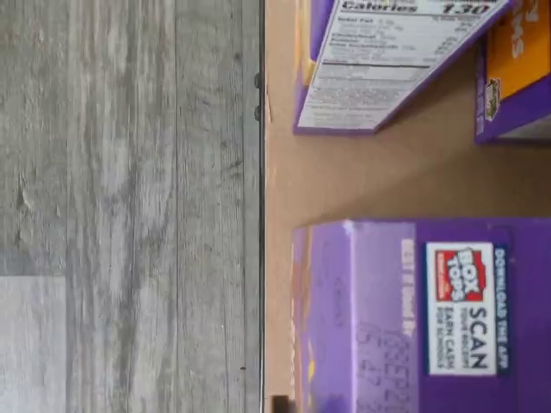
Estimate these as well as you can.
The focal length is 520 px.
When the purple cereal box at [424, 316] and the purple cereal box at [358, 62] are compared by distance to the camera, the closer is the purple cereal box at [424, 316].
